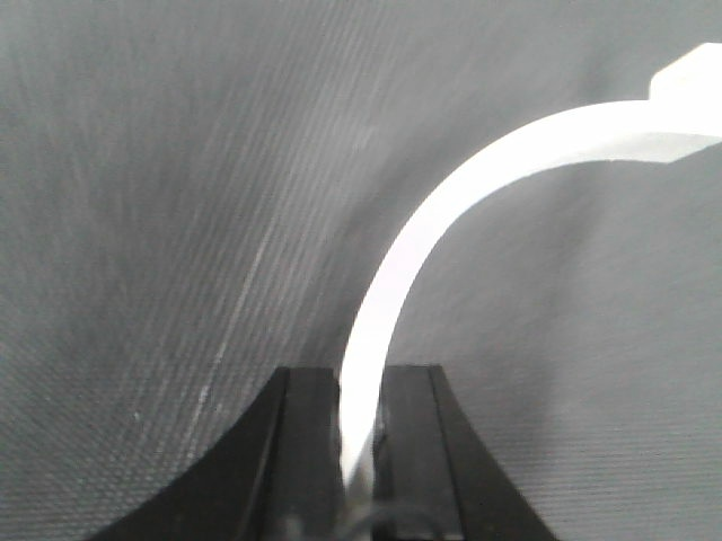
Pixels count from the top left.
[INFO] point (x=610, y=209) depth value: 18.1 cm
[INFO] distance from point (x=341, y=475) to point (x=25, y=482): 9.1 cm
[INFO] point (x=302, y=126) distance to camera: 16.8 cm
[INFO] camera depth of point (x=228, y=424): 14.4 cm
